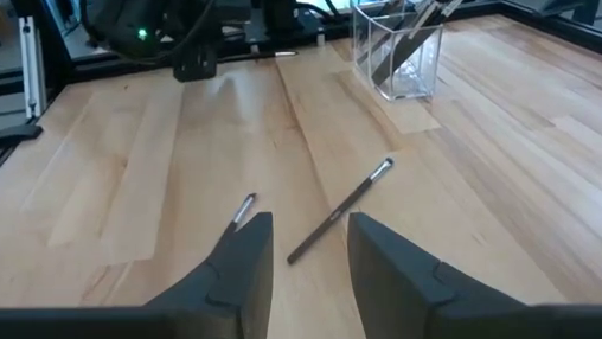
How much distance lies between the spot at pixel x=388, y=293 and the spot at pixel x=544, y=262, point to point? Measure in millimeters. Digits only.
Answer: 221
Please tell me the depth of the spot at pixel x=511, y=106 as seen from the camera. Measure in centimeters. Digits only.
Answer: 40.8
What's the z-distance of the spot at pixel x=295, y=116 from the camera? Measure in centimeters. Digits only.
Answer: 43.1
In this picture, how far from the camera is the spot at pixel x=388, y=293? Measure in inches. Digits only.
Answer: 3.1
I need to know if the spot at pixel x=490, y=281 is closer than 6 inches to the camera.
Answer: No.
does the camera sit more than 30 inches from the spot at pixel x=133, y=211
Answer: No.
